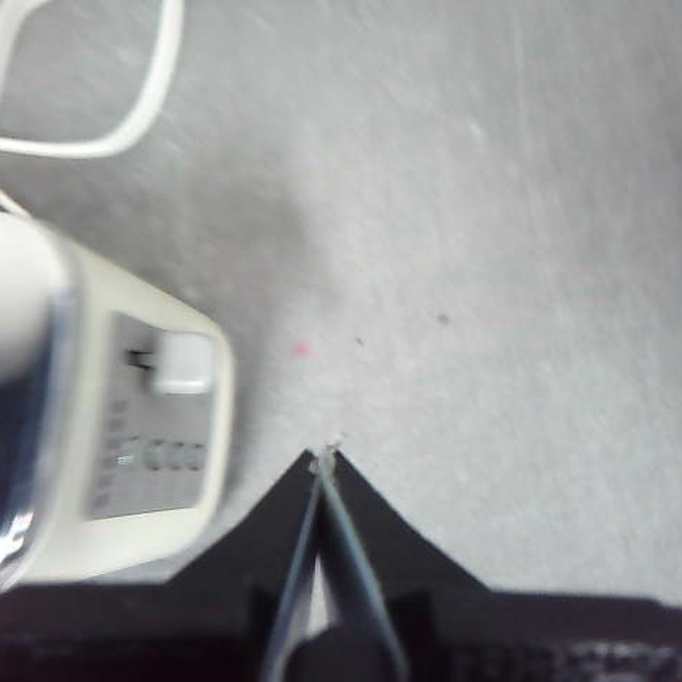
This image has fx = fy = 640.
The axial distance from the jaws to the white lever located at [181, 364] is 13.0 cm.
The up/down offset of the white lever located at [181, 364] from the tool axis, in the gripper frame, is 3.4 cm down.
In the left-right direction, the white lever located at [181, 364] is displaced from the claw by 6.3 cm left.
